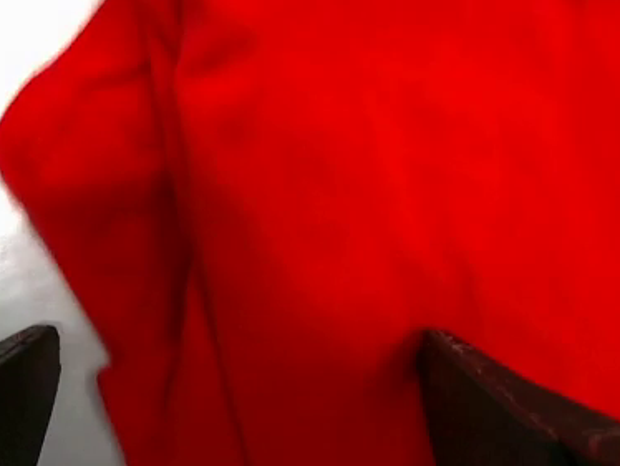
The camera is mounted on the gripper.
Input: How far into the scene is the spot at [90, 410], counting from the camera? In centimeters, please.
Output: approximately 15.1cm
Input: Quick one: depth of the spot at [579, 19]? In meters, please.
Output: approximately 0.176m
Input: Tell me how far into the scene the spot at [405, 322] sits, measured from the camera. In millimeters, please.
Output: approximately 148mm
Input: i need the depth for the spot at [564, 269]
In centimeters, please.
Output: approximately 17.1cm
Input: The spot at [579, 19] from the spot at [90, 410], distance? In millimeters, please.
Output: approximately 158mm
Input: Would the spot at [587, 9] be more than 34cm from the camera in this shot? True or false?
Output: false
